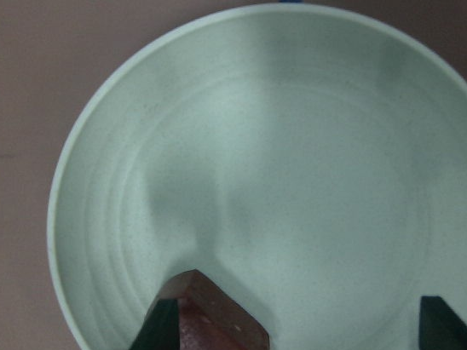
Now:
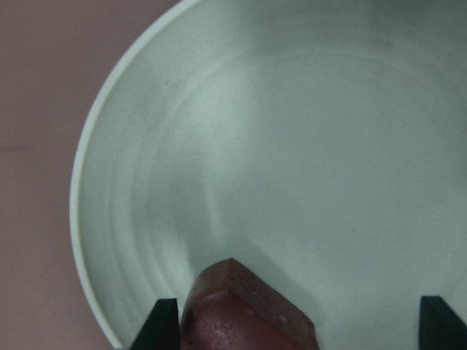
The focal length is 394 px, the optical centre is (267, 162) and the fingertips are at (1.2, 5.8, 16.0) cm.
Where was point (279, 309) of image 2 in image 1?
[235, 319]
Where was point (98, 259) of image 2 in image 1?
[71, 264]
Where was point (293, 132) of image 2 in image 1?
[258, 157]
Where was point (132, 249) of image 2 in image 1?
[104, 255]
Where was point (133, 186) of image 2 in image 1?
[109, 197]
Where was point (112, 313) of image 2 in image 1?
[81, 315]
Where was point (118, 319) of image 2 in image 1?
[86, 321]
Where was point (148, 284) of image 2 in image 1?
[117, 290]
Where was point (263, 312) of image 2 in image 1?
[219, 320]
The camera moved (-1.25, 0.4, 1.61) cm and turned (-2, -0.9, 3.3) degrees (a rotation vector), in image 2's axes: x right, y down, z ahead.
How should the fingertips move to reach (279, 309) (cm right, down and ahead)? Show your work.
Match in image 1: (235, 319)
Lens distortion: small
Without the rotation = (235, 319) rotated by (2, 0.9, -3.3) degrees = (250, 305)
Disparity in x = 250 - 279 = -29 px
Pixels from centre = 250 - 267 = -17 px
Depth = (focal length × move right - pixels from centre × move ahead) / disparity = (394 × (-1.25) - (-17) × 1.61) / (-29) = (-492.5 - (-27.37)) / (-29) = -465.13 / (-29) = 16.0 cm
Right of the camera = (x - centre x) × depth / focal length = (279 - 267) × 16.0 / 394 = 0.5 cm
Down from the camera = (y - centre y) × depth / focal length = (309 - 162) × 16.0 / 394 = 6.0 cm
From the fingertips = (right, down, depth) - fingertips = (0.5, 6.0, 16.0) - (1.2, 5.8, 16.0) = (-0.7, 0.2, 0.0) cm
Would closing now pinch that exact spot? yes
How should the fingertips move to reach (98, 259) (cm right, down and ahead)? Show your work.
Match in image 1: (71, 264)
Lens distortion: small
Without the rotation = (71, 264) rotated by (2, 0.9, -3.3) degrees = (86, 259)
Disparity in x = 86 - 98 = -12 px
Pixels from centre = 86 - 267 = -181 px
Depth = (focal length × move right - pixels from centre × move ahead) / disparity = (394 × (-1.25) - (-181) × 1.61) / (-12) = (-492.5 - (-291.41)) / (-12) = -201.09 / (-12) = 16.8 cm
Right of the camera = (x - centre x) × depth / focal length = (98 - 267) × 16.8 / 394 = -7.2 cm
Down from the camera = (y - centre y) × depth / focal length = (259 - 162) × 16.8 / 394 = 4.1 cm
From the fingertips = (right, down, depth) - fingertips = (-7.2, 4.1, 16.8) - (1.2, 5.8, 16.0) = (-8.4, -1.7, 0.8) cm
Would closing now pinch that exact spot? no
